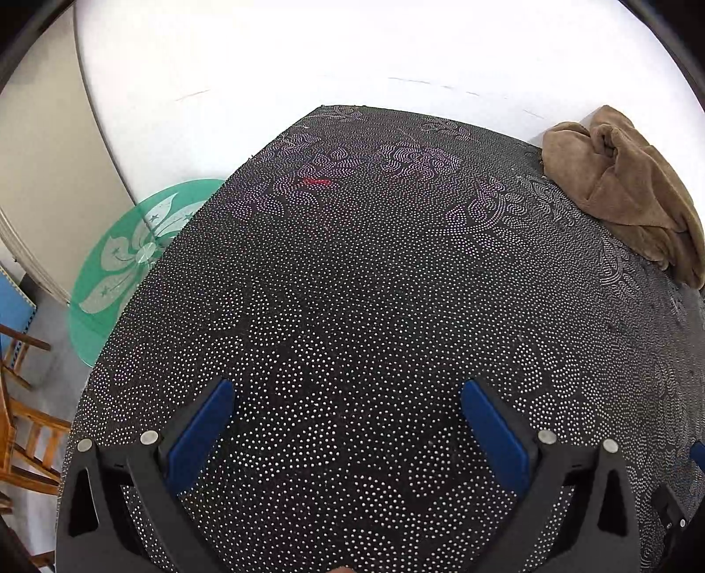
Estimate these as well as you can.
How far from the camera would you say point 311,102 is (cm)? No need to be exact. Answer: 35 cm
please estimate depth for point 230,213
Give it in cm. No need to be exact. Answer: 17 cm
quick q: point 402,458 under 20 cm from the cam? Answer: Yep
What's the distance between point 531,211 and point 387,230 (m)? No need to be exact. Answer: 0.15 m
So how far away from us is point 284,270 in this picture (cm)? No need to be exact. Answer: 14 cm
